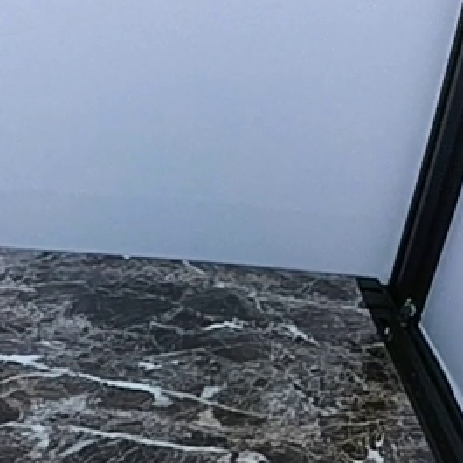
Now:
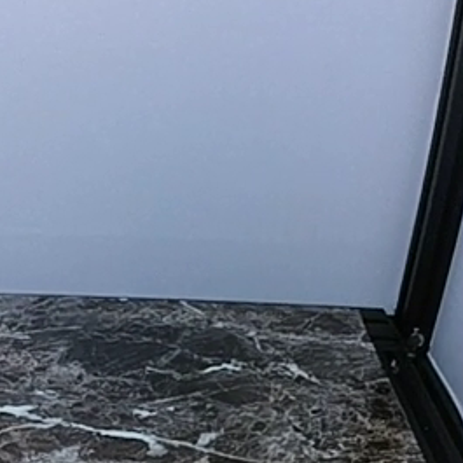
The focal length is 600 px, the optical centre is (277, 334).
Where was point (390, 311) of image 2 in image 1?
[384, 281]
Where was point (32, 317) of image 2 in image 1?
[37, 270]
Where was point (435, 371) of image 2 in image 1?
[426, 340]
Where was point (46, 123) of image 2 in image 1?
[58, 80]
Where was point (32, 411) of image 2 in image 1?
[39, 360]
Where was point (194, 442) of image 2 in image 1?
[198, 395]
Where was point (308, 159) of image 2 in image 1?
[313, 129]
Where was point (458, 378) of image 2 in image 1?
[449, 348]
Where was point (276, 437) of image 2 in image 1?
[277, 393]
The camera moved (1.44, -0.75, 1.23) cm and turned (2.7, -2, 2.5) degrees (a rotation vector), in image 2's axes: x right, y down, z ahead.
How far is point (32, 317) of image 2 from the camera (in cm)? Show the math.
Same point in image 1: (37, 270)
Lens distortion: too large to triangulate
Estimated depth ≈ 42.0 cm
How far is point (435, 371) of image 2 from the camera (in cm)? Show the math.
Same point in image 1: (426, 340)
Lens distortion: too large to triangulate
Estimated depth ≈ 50.0 cm
